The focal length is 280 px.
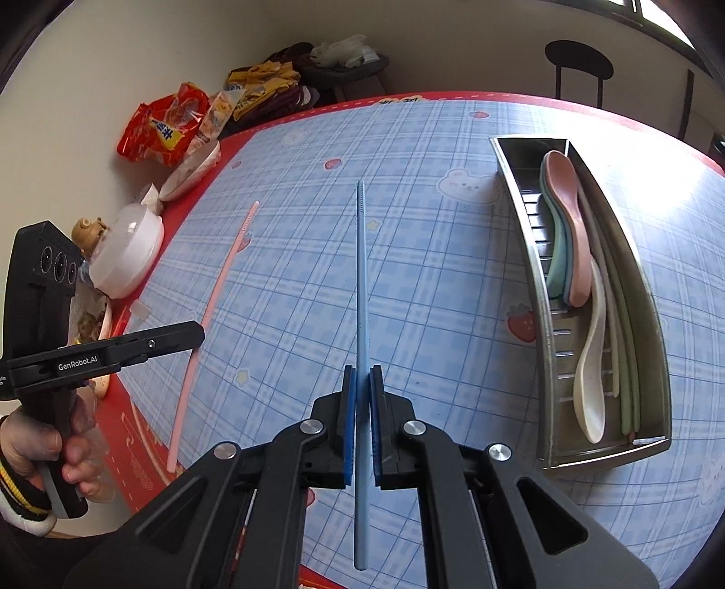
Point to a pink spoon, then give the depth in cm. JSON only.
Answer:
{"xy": [569, 213], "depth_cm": 16.4}

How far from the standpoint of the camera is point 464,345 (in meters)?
0.184

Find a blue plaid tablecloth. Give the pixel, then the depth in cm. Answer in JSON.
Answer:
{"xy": [281, 281], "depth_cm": 27.3}

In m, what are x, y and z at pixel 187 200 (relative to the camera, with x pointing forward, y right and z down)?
(0.502, -0.383, -0.223)

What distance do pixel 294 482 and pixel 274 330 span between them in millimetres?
203

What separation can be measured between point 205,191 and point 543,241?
0.580m

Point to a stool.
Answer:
(578, 64)

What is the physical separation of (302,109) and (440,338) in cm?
82.4

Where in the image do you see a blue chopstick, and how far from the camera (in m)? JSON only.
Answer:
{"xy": [360, 281], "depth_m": 0.143}

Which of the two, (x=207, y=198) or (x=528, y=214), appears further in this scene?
(x=207, y=198)

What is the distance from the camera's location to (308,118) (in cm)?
47.0

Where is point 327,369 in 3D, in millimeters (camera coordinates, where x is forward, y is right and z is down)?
(211, -26, 52)

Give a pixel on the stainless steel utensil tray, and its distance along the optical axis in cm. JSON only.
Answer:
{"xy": [544, 354], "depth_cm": 12.6}

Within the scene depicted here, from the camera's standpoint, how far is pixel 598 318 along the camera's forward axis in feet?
0.443

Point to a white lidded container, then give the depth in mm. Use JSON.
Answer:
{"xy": [129, 254], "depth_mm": 366}

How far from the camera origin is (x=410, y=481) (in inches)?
2.55

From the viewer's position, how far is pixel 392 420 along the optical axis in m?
0.084

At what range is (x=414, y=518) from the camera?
139 mm

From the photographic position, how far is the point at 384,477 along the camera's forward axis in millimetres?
63

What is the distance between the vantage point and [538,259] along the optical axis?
149mm

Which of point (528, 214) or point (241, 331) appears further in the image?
point (241, 331)

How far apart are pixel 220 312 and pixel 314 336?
133 mm
